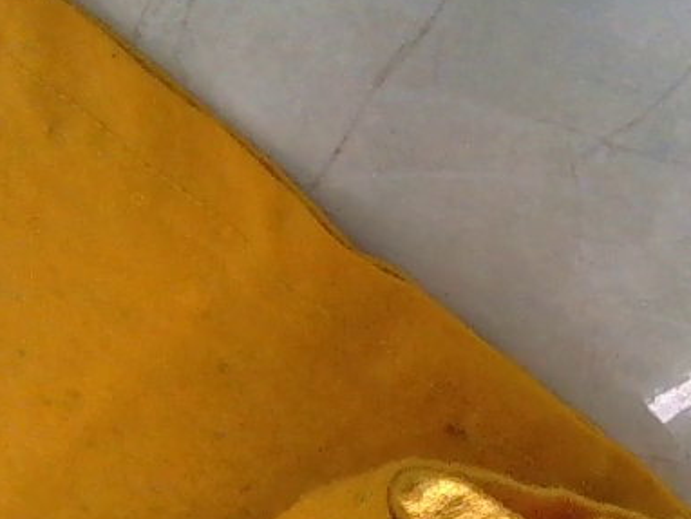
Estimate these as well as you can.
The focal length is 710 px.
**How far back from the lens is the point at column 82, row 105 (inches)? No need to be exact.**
approx. 5in

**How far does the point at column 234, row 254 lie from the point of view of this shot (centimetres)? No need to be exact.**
approx. 13cm

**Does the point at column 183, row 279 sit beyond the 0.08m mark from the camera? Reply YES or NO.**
YES

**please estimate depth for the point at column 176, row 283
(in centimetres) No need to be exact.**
approx. 14cm

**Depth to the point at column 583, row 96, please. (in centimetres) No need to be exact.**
approx. 11cm

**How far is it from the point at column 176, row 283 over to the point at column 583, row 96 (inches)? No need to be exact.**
approx. 3in

